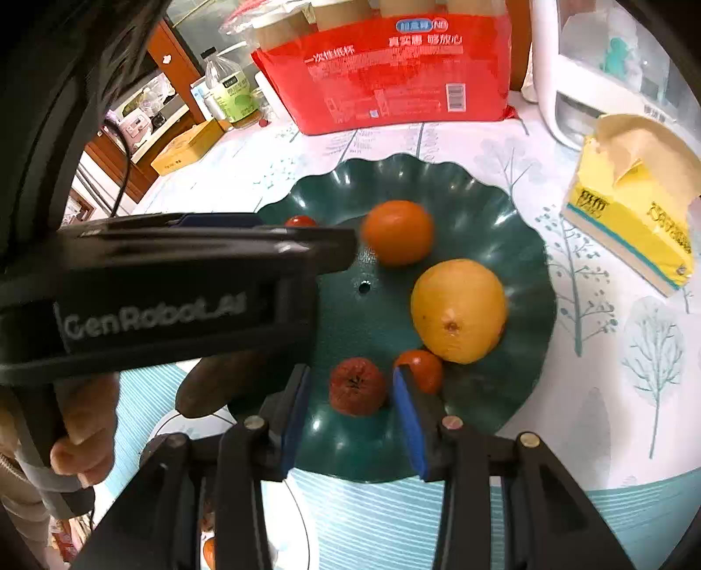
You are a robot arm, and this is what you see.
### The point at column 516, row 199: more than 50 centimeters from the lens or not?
no

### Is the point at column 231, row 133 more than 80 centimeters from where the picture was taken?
no

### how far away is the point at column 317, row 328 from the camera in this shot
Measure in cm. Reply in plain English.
I'd estimate 18.0 centimeters.

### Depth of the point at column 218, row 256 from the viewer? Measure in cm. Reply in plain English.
Maybe 4.2 centimeters.

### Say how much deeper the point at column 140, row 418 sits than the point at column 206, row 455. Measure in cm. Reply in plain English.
Around 13.8 centimeters deeper.

